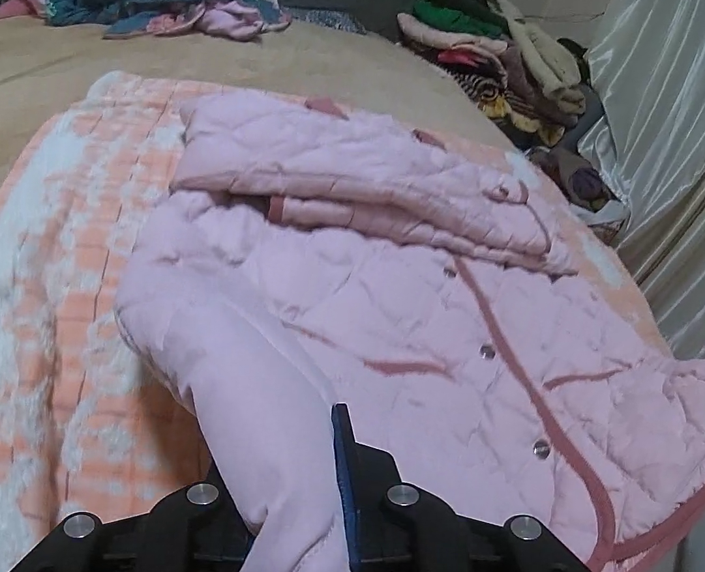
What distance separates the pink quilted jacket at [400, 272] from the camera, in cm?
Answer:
Roughly 35.5 cm from the viewpoint.
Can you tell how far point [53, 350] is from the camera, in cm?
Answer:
19.8 cm, roughly.
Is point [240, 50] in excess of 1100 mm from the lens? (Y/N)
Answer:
N.
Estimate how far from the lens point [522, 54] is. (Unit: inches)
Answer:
It's 60.3 in away.
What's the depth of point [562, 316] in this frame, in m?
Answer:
Point [562, 316] sits about 0.417 m away.
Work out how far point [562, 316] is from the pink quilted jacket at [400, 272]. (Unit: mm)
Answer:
Around 214 mm.
